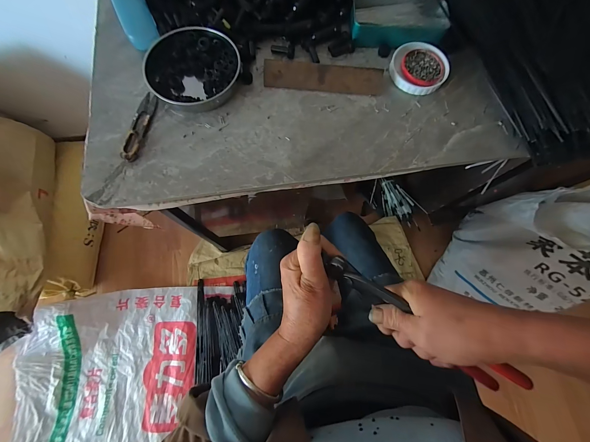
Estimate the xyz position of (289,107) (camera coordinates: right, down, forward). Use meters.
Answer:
(-0.009, -0.177, 0.403)

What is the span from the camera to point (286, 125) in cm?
39.4

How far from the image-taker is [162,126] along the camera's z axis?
395mm

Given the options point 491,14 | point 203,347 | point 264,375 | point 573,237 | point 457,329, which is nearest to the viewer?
point 457,329

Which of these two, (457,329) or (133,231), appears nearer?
(457,329)

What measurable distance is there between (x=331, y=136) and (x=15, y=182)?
1102mm

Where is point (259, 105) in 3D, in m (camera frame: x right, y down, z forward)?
(-0.056, -0.181, 0.404)

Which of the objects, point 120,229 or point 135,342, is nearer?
point 135,342

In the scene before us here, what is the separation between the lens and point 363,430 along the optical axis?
0.765ft

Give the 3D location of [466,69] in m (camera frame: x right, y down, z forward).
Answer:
(0.287, -0.254, 0.432)

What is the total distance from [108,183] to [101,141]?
0.223ft

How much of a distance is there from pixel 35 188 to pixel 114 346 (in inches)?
26.48

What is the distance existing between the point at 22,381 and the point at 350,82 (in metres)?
1.506

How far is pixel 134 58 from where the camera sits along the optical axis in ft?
1.463

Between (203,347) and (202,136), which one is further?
(203,347)

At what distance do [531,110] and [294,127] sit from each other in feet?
1.066

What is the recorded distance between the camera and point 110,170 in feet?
1.223

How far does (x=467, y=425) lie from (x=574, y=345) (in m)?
0.097

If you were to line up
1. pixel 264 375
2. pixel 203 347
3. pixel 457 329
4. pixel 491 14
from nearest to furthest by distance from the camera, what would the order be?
pixel 457 329 → pixel 264 375 → pixel 491 14 → pixel 203 347

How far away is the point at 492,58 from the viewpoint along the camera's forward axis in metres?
0.389

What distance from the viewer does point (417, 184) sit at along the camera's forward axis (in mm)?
1088

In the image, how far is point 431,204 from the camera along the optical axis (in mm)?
1037

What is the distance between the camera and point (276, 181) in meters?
0.367
